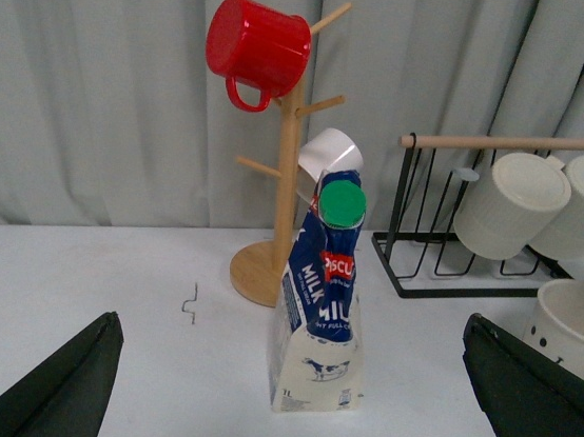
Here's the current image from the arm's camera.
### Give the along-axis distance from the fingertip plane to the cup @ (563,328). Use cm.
17.5

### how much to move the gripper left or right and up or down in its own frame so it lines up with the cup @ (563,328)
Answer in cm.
right: 24.9 / down: 17.0

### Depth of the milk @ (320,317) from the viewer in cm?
25.7

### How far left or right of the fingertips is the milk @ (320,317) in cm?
right: 3.7

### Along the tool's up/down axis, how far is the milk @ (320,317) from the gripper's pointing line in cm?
down: 10.6

